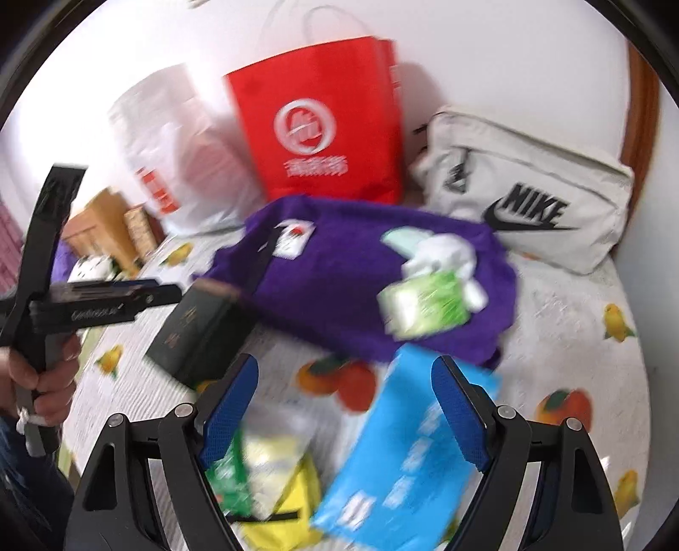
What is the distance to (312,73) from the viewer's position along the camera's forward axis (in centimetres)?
24.0

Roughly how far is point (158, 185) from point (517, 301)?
55.0 centimetres

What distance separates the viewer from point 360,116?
274 mm

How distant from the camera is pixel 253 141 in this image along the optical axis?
0.346 meters

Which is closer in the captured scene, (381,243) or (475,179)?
(475,179)

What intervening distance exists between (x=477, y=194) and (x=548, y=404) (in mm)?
260

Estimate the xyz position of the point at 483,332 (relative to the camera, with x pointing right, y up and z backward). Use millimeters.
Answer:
(122, -39, -206)

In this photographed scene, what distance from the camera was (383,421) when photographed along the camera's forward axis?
16.3 cm

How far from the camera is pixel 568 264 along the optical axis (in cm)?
26.7

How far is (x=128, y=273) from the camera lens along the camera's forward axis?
2.696 ft

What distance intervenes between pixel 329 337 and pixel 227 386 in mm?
162

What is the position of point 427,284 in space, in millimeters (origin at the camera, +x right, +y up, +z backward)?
(79, 4, -242)

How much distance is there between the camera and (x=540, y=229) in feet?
0.855

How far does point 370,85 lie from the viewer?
24.0 centimetres

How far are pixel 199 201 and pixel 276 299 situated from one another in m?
0.229

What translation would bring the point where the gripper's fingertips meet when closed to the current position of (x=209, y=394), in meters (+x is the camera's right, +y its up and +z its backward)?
(-0.049, -0.002, 0.050)

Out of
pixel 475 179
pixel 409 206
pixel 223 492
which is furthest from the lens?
pixel 409 206

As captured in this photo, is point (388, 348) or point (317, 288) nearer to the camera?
point (388, 348)

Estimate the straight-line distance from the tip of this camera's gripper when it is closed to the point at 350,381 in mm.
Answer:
126

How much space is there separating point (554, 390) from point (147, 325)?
0.553 meters

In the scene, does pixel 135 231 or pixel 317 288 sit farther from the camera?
pixel 135 231

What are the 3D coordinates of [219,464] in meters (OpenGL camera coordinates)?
(-0.107, -0.150, -0.166)

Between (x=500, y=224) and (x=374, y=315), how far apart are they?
0.670ft

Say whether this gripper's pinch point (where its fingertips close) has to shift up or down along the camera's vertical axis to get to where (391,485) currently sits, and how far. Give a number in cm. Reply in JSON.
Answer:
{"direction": "down", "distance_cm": 9.0}

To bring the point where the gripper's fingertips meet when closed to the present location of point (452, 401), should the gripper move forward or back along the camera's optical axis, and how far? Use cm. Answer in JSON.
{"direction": "back", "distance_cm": 3.9}

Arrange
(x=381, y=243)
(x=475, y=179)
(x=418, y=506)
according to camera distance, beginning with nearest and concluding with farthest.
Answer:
(x=418, y=506), (x=475, y=179), (x=381, y=243)

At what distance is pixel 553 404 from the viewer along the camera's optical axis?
0.179m
